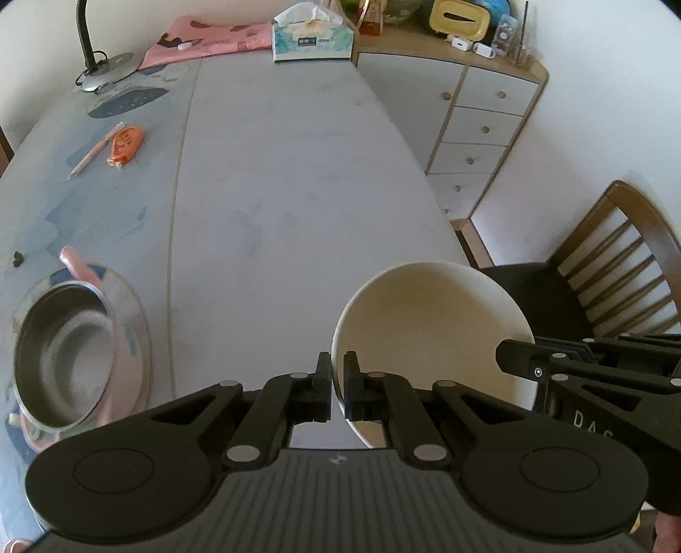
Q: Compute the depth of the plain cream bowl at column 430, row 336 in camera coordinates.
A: About 18.2 cm.
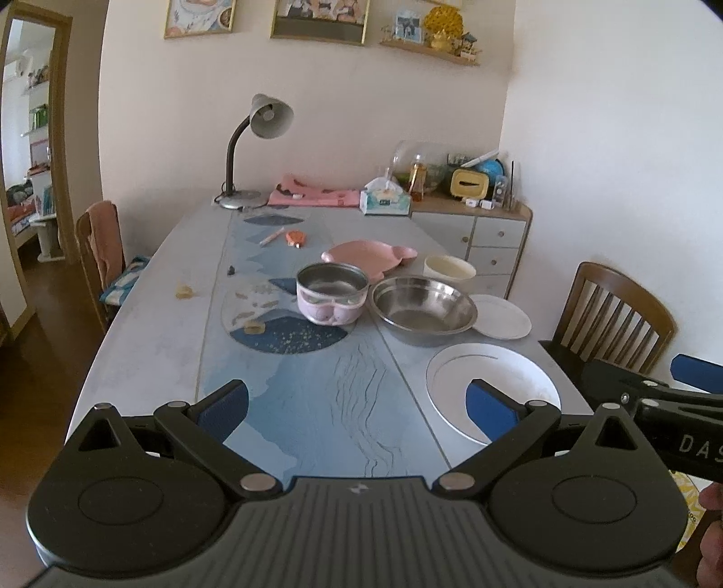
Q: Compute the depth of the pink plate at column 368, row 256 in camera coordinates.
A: About 82.6 cm.
